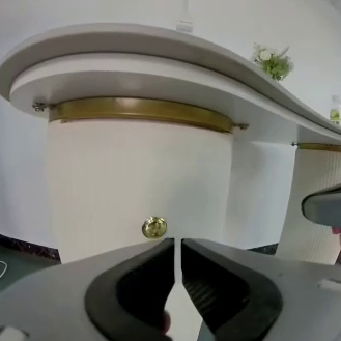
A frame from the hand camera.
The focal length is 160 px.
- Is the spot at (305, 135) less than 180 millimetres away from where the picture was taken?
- no
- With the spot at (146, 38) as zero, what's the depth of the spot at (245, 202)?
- 718 millimetres
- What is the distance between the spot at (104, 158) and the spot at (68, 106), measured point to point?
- 86 millimetres
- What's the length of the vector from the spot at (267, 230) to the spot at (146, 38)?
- 1109 millimetres
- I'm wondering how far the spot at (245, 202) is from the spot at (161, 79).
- 844 millimetres
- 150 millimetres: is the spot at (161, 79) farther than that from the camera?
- no
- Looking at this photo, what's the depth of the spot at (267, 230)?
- 860 millimetres
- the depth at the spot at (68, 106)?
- 169 millimetres
